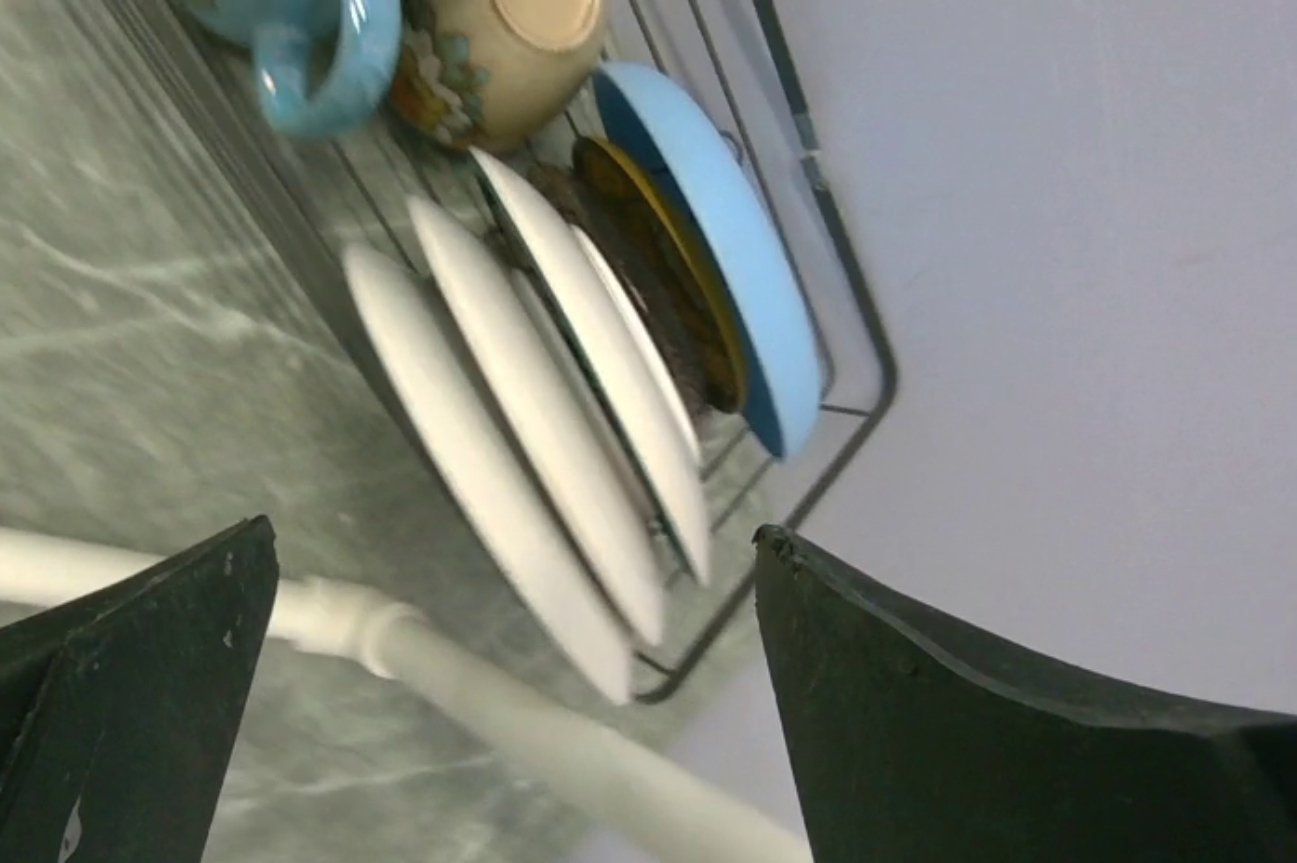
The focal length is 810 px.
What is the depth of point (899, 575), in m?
0.530
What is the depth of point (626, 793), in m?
0.227
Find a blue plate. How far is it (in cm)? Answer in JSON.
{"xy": [661, 129], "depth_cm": 29.0}
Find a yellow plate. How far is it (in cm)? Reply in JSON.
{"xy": [655, 224], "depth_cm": 32.4}
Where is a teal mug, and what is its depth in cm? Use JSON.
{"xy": [315, 112], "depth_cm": 26.6}
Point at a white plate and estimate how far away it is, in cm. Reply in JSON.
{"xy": [534, 395], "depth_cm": 24.9}
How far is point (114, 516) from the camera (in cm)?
32.2
